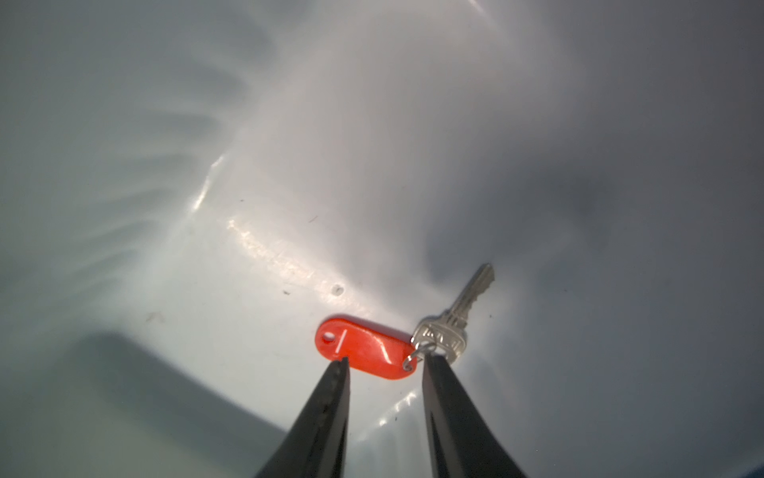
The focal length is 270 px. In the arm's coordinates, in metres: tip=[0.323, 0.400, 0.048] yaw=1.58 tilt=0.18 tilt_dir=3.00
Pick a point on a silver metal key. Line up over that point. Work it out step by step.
Silver metal key: at (449, 332)
Spot straight below the gripper: (390, 329)
Offset right in the image ≈ 0.027 m
Offset up in the image ≈ -0.001 m
Image right, in the arm's axes = (cos(yaw), sin(yaw)) = (cos(1.58), sin(1.58)) = (-0.009, 1.000)
Image up, in the arm's axes = (-sin(yaw), cos(yaw)) = (-1.000, -0.009)
Move = offset right × image right + offset up × image up = 0.027 × (-0.009, 1.000) + (-0.001) × (-1.000, -0.009) = (0.001, 0.027) m
Target = tip + move = (0.323, 0.400) + (0.001, 0.027) = (0.324, 0.427) m
Distance to move = √(0.001² + 0.027²) = 0.027 m
Lined up to begin with (within 0.02 m)? 0.027 ≥ 0.02, so no
